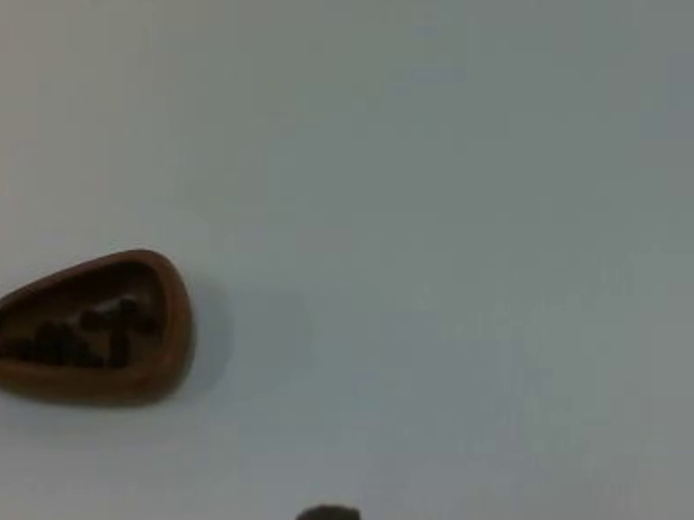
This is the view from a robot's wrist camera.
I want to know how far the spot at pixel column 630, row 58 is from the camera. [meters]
0.609 m.
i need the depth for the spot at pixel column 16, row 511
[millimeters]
442 mm.
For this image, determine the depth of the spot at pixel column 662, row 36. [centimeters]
62.1 cm.
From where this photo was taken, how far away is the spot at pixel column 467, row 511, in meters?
0.427 m.
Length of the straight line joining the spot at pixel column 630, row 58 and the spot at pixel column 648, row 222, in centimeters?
12.8 cm.
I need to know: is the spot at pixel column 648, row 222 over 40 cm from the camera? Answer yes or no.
Yes.
